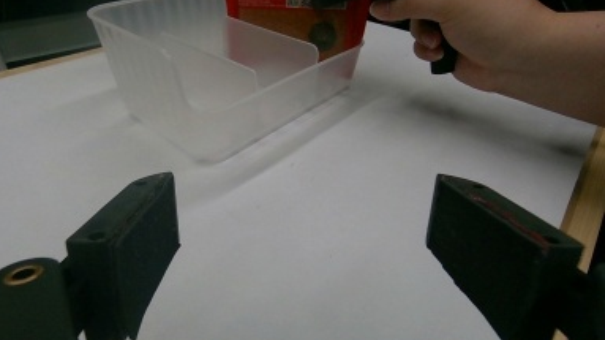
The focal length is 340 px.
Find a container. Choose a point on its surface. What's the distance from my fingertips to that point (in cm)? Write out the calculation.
Where the fingertips would meet: at (301, 193), depth ≈ 11.2 cm
Container: at (217, 78), depth ≈ 29.0 cm
Ahead = object depth − fingertip depth = 29.0 − 11.2 = 17.8 cm
Right of the fingertips ≈ -5.4 cm
Down from the fingertips ≈ -8.7 cm
Distance = √(ahead² + right² + down²) = √(17.8² + (-5.4)² + (-8.7)²) = 20.5 cm
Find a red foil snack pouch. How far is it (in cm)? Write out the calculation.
Position in the image: (270, 5)
Edge pixels: (227, 3), (362, 32)
Apparent size = √((362 − 227)² + (32 − 3)²) = 138 px
Real size ≈ 14.2 cm
Distance from the camera = focal length × real size ÷ apparent size = 340 × 14.2 ÷ 138 = 35.0 cm
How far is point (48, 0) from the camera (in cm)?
141.6
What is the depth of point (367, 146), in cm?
29.9
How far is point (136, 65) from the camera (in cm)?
25.3
